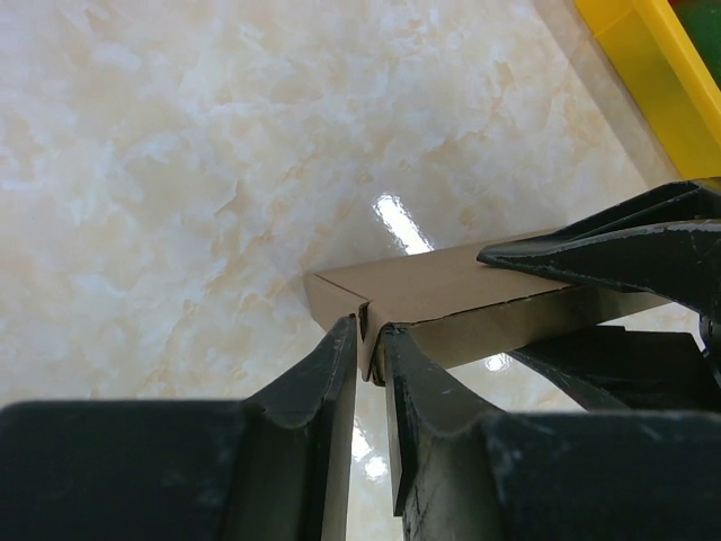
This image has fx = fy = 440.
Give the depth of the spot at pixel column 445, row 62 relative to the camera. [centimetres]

31.2 cm

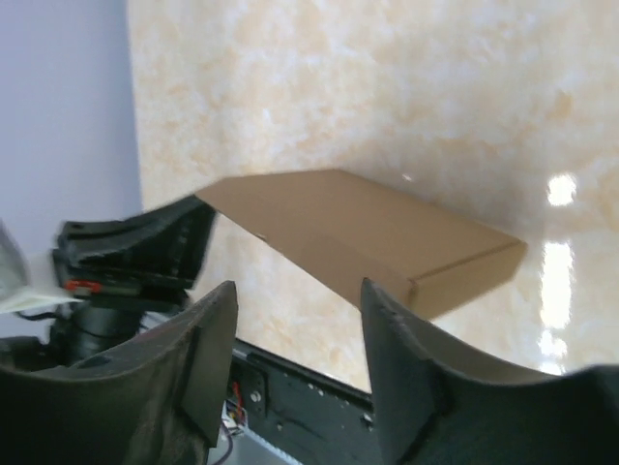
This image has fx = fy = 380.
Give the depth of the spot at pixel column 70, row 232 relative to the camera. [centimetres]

27.1 cm

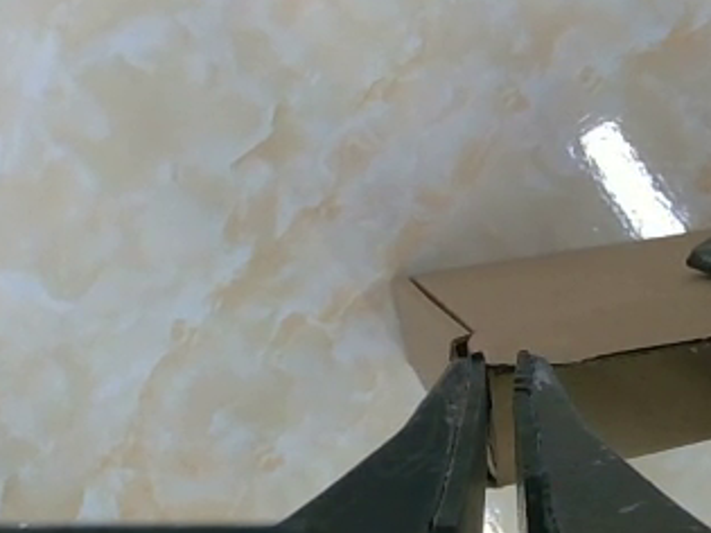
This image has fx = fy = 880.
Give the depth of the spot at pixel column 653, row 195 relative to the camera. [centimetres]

30.6 cm

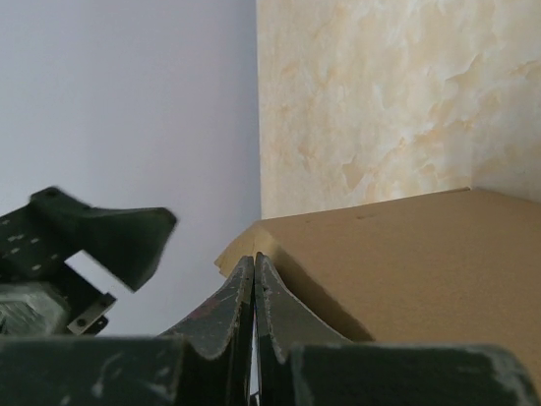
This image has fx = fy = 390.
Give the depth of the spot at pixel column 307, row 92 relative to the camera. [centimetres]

45.7 cm

